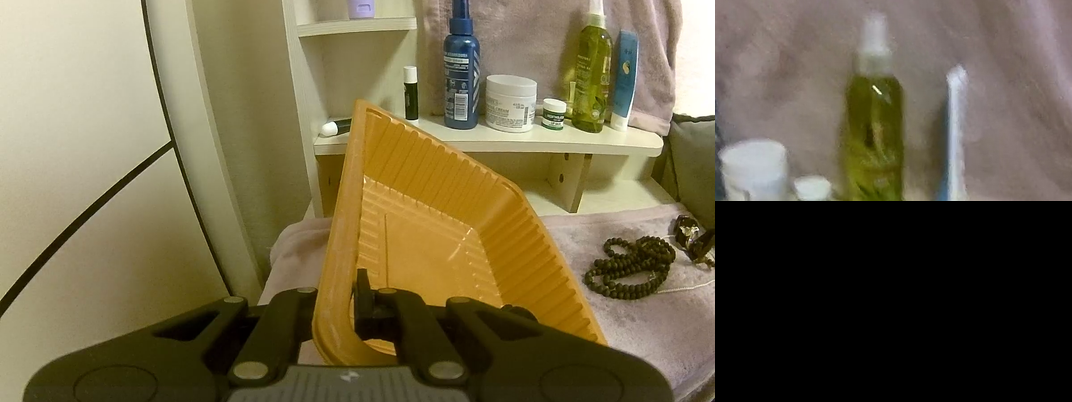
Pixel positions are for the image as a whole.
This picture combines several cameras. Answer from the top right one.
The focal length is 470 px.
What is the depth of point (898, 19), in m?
0.37
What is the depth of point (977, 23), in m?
0.36
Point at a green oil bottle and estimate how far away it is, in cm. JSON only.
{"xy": [875, 148], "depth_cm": 36.5}
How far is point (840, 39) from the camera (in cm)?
38.6
